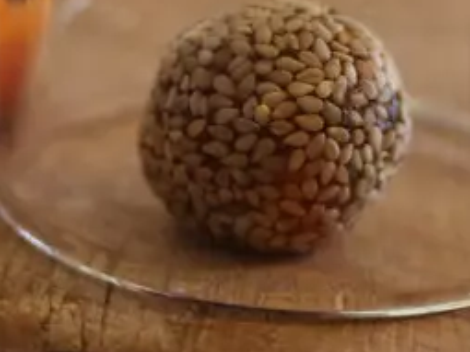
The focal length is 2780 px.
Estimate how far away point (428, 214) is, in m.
0.29
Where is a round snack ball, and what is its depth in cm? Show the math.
Location: (273, 126)
Opposite edges: (148, 179), (395, 72)
Size in pixels = sqrt((395 - 148)**2 + (179 - 72)**2) = 269 px
Actual size ~ 2.7 cm
Distance from the camera = focal length * actual size / size in pixels = 2780 * 2.7 / 269 = 27.9 cm
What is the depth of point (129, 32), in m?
0.34
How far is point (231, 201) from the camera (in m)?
0.28
